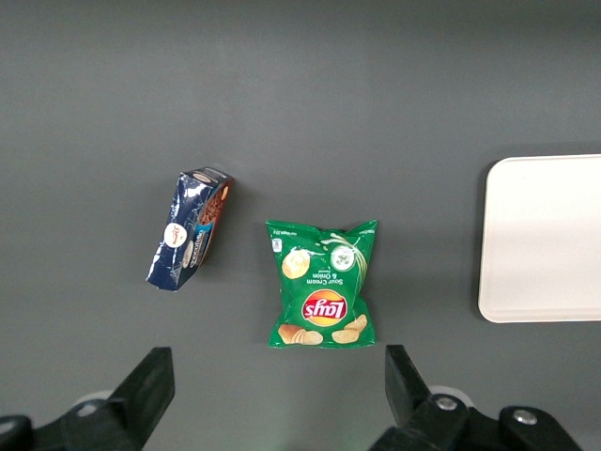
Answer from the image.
Q: Give me the depth of the spot at pixel x=390, y=312. Use mm. Leave out the unit.
A: 590
Q: Where along the depth axis is the spot at pixel x=184, y=147, counting from the camera, in mm? Leave out the unit.
A: 534
Q: Depth estimate for the spot at pixel x=512, y=147, please. Use mm. Leave out the unit.
A: 532
